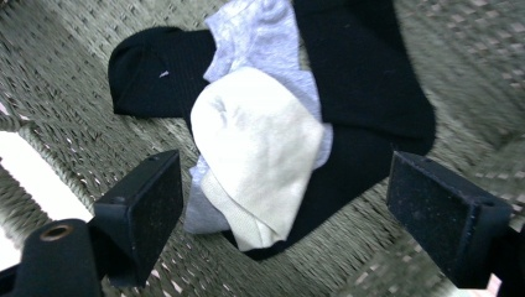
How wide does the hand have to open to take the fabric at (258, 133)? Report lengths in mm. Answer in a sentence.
Edge to edge, the fabric at (258, 133) spans 80 mm.
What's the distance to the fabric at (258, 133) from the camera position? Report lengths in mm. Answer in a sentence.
The fabric at (258, 133) sits 171 mm from the camera.
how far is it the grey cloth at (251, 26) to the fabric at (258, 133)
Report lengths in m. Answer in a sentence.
The distance separating the grey cloth at (251, 26) and the fabric at (258, 133) is roughly 0.082 m.
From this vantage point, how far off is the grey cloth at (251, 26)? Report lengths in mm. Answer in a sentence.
From the viewpoint of this photo, the grey cloth at (251, 26) is 194 mm away.
